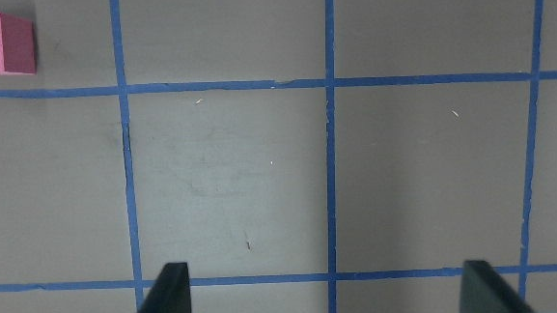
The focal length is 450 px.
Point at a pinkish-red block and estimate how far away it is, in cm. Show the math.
Position in the image: (5, 37)
Endpoints: (5, 14), (5, 73)
Size in pixels = 73 - 14 = 59 px
Real size ~ 6.0 cm
Distance = focal length * real size / size in pixels = 450 * 6.0 / 59 = 45.8 cm
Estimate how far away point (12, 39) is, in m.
0.472
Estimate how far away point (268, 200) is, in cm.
54.8
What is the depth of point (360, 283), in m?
0.568
